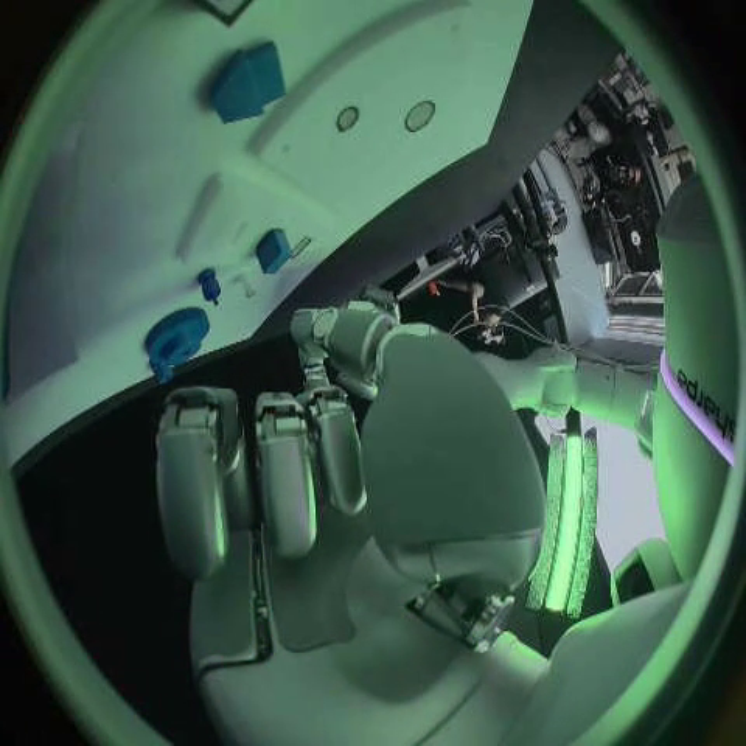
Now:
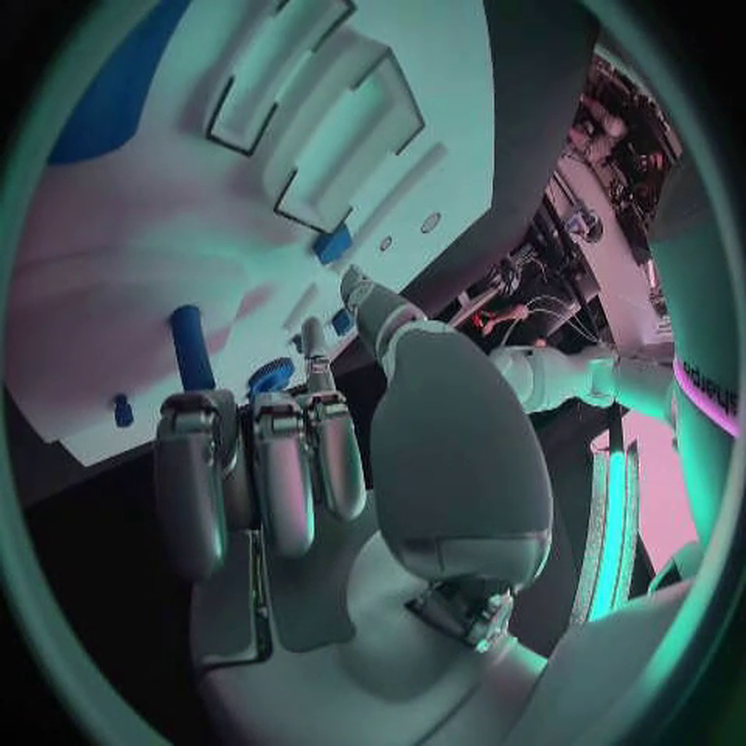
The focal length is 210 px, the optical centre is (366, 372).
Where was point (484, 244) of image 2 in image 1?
[462, 198]
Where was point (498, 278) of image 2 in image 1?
[459, 249]
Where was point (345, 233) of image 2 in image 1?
[276, 66]
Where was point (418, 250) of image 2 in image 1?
[393, 166]
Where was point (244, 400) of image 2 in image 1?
[151, 367]
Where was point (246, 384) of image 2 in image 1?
[145, 346]
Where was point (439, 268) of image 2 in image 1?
[410, 209]
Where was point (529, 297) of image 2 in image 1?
[488, 273]
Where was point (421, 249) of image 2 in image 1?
[397, 165]
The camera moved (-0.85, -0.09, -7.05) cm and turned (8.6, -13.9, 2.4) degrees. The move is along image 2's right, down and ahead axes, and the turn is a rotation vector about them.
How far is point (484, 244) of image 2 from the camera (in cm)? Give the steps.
In image 1: (462, 198)
Lens distortion: too large to triangulate
Depth by eye ≈ 33.9 cm
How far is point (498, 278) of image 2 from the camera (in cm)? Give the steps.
In image 1: (459, 249)
Lens distortion: too large to triangulate
Depth by eye ≈ 129.1 cm
